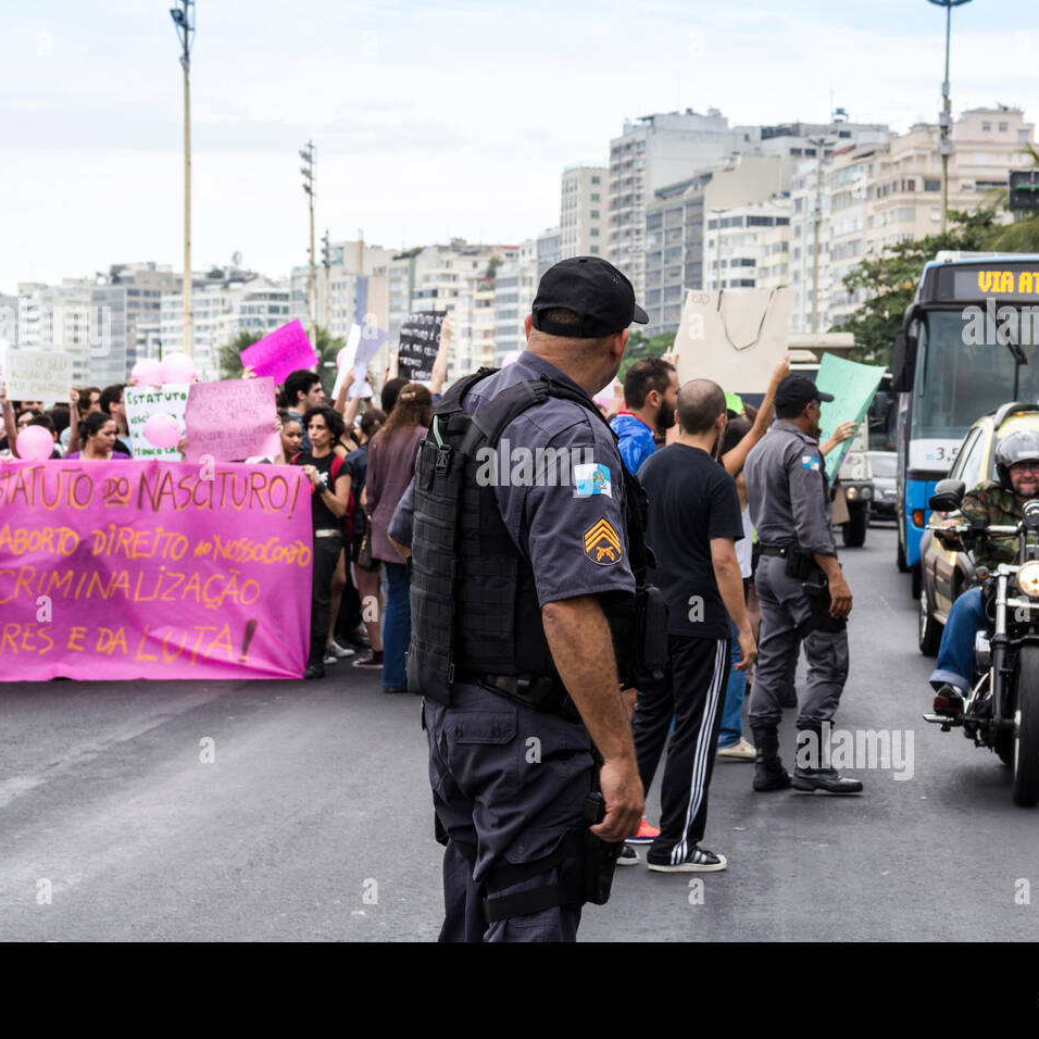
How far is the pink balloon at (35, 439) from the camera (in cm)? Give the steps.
Edge pixels: (35, 418), (35, 460)
True size ≈ 33.0 cm
Size in the image = 460 − 418 = 42 px
Focal length ≈ 1770 px
Distance = focal length × true size / size in the image = 1770 × 33.0 / 42 = 1390.7 cm
